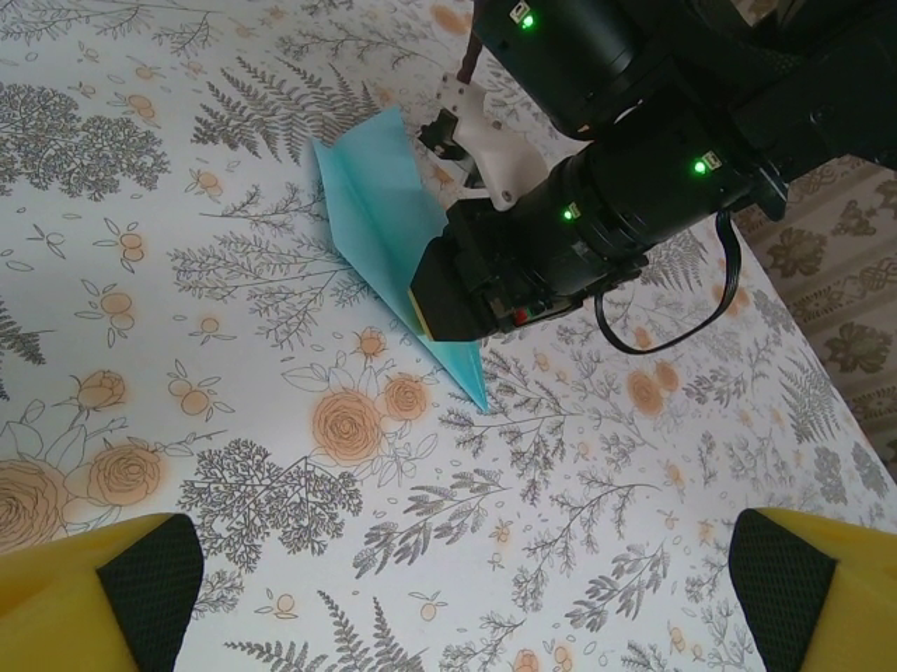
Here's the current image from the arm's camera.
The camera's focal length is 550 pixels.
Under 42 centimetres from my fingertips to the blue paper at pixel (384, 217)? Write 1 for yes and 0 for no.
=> 1
